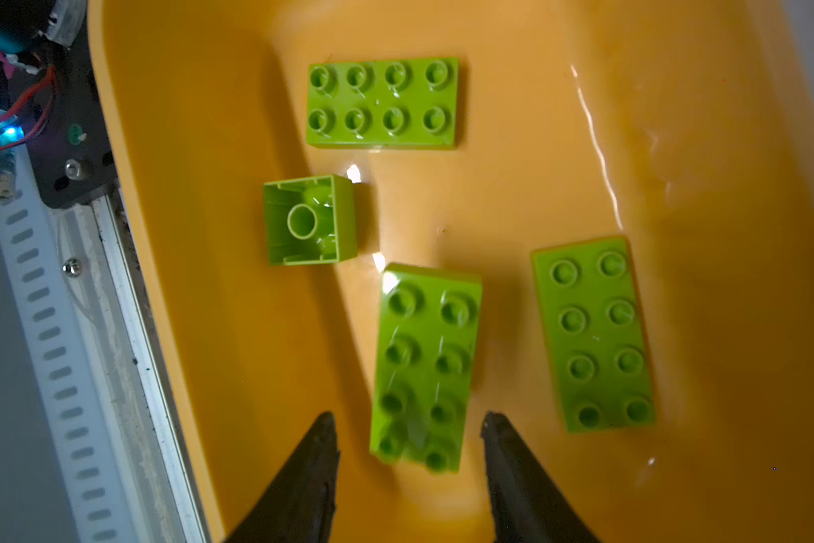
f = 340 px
<question>If the gripper's fingertips can travel only 52 mm, is the green lego at (429, 299) out of reach? Answer in JSON.</question>
<answer>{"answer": false}</answer>
<question>Up or down in the image: which way must the green brick at (388, 103) move to reach the green lego at (429, 299)? Answer in JSON.</question>
<answer>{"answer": "down"}</answer>
<question>Looking at this image, if the gripper moves 70 mm forward, will the fingertips stop short of the green brick at (388, 103)? Answer in JSON.</question>
<answer>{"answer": true}</answer>
